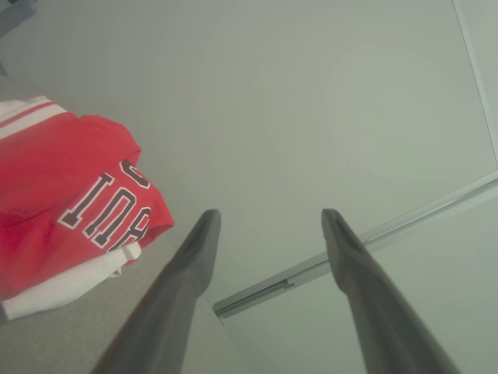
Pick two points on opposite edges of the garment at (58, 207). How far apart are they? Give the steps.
True span ~ 16.6 cm
Edges: (58, 105), (58, 306)
Apparent span = 306 - 105 = 201 px
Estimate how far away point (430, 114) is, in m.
0.712
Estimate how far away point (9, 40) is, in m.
0.617
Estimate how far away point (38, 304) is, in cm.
18.3
